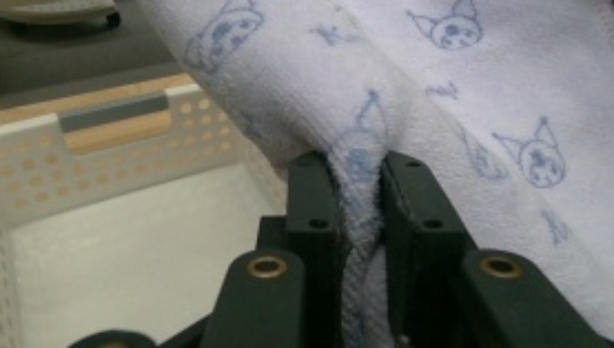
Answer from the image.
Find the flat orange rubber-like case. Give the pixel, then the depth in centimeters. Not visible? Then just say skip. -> skip
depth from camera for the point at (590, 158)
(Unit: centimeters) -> 17.2
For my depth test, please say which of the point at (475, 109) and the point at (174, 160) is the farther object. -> point at (174, 160)
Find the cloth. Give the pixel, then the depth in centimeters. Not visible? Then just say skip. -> (455, 87), 17.3 cm
